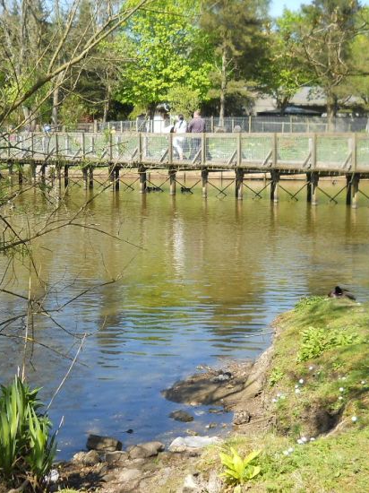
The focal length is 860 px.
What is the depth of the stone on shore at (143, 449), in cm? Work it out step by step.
Endpoints: (128, 454), (164, 445)
Real size ≈ 33.4 cm
Size in the image = √((164 - 128)² + (454 - 445)²) = 37 px
Distance from the camera = focal length · real size / size in the image = 860 · 33.4 / 37 = 776.3 cm
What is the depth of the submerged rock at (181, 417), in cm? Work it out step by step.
Endpoints: (170, 413), (194, 419)
Real size ≈ 25.7 cm
Size in the image = √((194 - 170)² + (419 - 413)²) = 25 px
Distance from the camera = focal length · real size / size in the image = 860 · 25.7 / 25 = 884.1 cm
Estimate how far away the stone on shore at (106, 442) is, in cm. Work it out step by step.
Endpoints: (86, 441), (122, 445)
Real size ≈ 34.1 cm
Size in the image = √((122 - 86)² + (445 - 441)²) = 36 px
Distance from the camera = focal length · real size / size in the image = 860 · 34.1 / 36 = 814.6 cm
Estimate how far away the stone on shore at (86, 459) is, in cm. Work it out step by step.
Endpoints: (71, 460), (101, 457)
Real size ≈ 27.1 cm
Size in the image = √((101 - 71)² + (460 - 457)²) = 30 px
Distance from the camera = focal length · real size / size in the image = 860 · 27.1 / 30 = 776.9 cm
